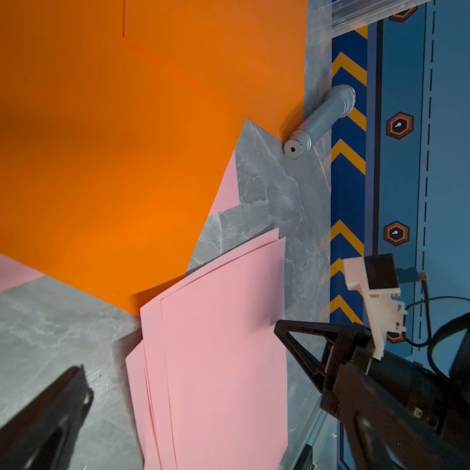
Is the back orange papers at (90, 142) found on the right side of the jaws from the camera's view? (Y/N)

N

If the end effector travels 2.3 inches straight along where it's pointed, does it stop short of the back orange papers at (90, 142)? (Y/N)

Y

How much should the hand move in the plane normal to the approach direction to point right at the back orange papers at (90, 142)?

2.7 inches left, 2.5 inches up

